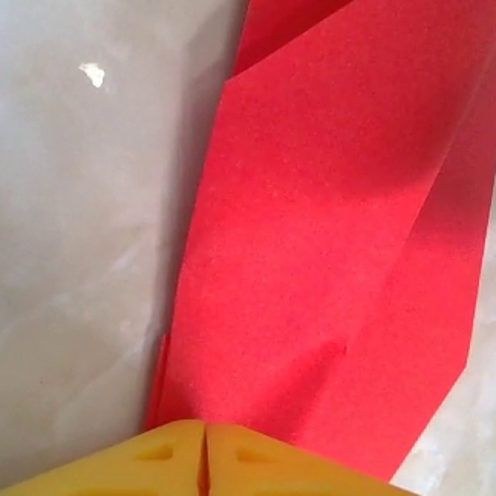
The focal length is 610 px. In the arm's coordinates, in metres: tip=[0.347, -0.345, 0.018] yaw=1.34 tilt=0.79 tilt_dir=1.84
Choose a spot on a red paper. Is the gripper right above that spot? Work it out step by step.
Red paper: at (320, 334)
Spot straight below the gripper: (195, 446)
Error right in the image ~ 0.026 m
Error up in the image ~ 0.014 m
Image right, in the arm's axes = (cos(yaw), sin(yaw)) = (cos(1.34), sin(1.34)) = (0.229, 0.973)
Image up, in the arm's axes = (-sin(yaw), cos(yaw)) = (-0.973, 0.229)
Move = error right * image right + error up * image up = 0.026 * (0.229, 0.973) + 0.014 * (-0.973, 0.229) = (-0.008, 0.029) m
New position = tip + move = (0.347, -0.345) + (-0.008, 0.029) = (0.339, -0.316) m
Distance to move = sqrt((-0.008)**2 + 0.029**2) = 0.030 m
Lined up (within 0.02 m)? 0.030 >= 0.02, so no
